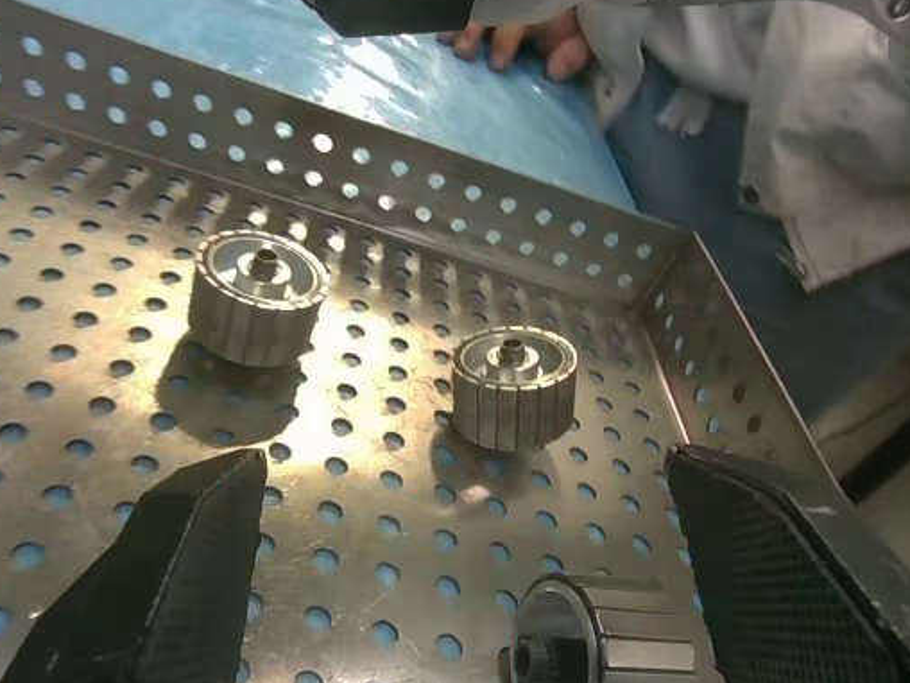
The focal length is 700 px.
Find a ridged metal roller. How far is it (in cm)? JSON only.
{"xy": [258, 285], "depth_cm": 18.5}
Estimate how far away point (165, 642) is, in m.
0.065
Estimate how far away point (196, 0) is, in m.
0.407
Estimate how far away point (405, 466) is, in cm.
19.1
